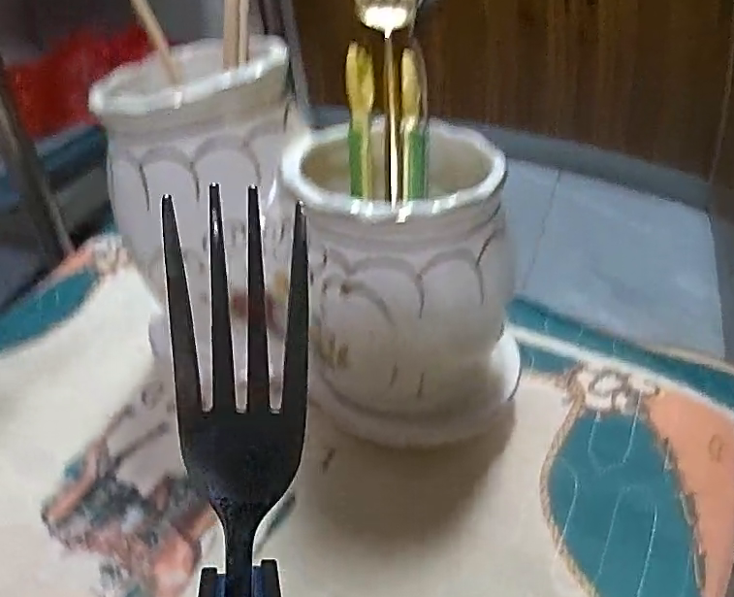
(1) If you stretched a string from the spot at pixel (155,432) straight to the spot at pixel (393,57), how long would it be?
Solution: 8.1 in
(2) The spot at pixel (60,284) closer than 31 in to the lens? Yes or no?
Solution: yes
(3) depth from camera for the spot at pixel (8,593)
Solution: 7.7 in
(4) How far is the spot at pixel (535,293) from me, looking through this camera?
Solution: 47.6 in
(5) how far away is the spot at pixel (535,293) from the spot at pixel (8,593)
Solution: 44.8 in
(6) Distance from the spot at pixel (38,96) to the spot at pixel (60,284)?
Solution: 17.7 in
(7) Estimate the camera's range to the spot at pixel (688,513).
Solution: 8.8 in
(8) does the camera sit more than 5.8 in from the spot at pixel (155,432)
Yes or no?
Solution: yes
